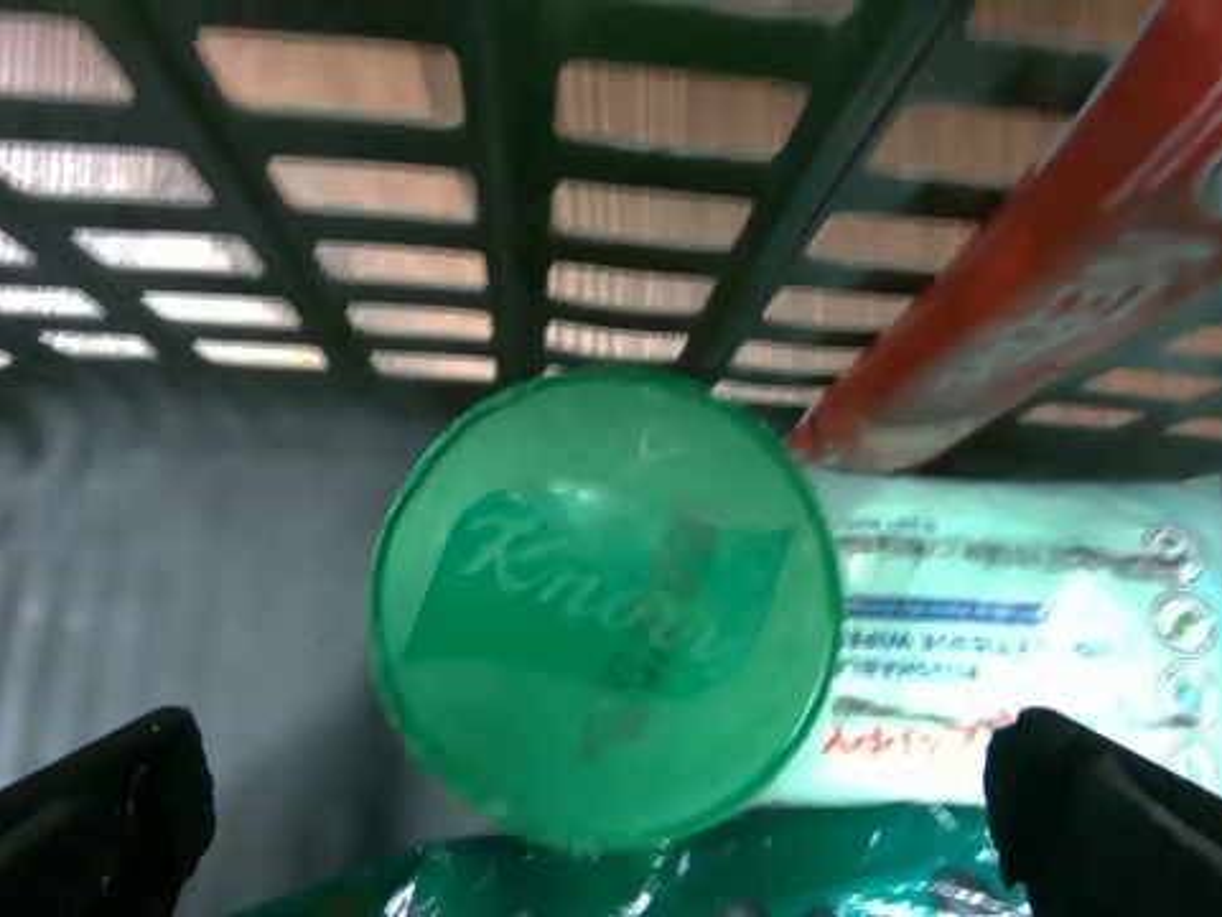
[request] Can I get the width of the green cap?
[reply] Approximately 64 millimeters.
